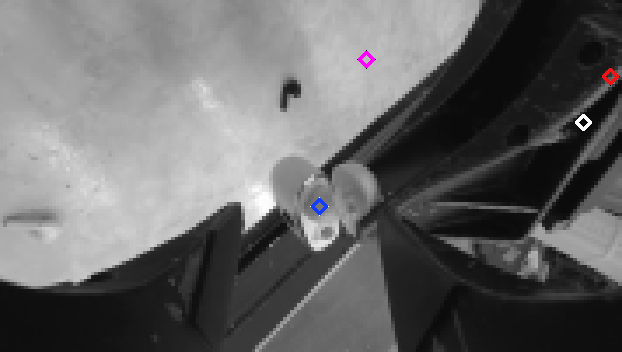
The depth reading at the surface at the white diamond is 12.1 cm.
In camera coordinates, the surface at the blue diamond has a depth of 15.9 cm.
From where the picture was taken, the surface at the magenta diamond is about 41.0 cm away.
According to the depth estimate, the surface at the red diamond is 10.3 cm from the camera.
